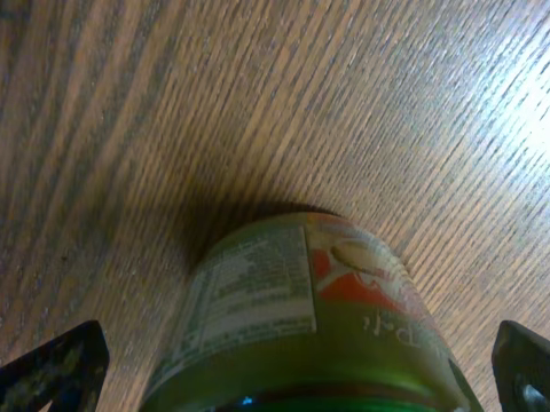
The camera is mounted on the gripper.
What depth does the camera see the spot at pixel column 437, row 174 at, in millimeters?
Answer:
99 millimeters
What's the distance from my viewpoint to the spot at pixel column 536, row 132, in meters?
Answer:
0.094 meters
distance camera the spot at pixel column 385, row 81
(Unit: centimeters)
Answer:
8.9 centimeters
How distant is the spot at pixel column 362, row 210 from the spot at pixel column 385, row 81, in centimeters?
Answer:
3.5 centimeters
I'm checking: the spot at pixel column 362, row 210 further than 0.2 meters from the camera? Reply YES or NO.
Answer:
NO
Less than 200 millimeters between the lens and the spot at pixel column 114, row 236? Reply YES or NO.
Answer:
YES
